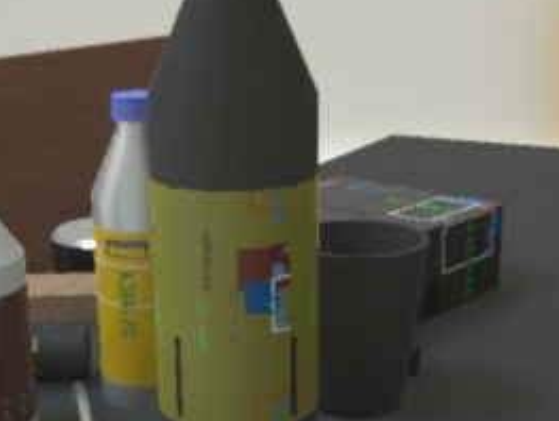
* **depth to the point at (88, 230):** 83 centimetres
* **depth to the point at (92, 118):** 143 centimetres
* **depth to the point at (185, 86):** 44 centimetres
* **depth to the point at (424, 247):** 56 centimetres
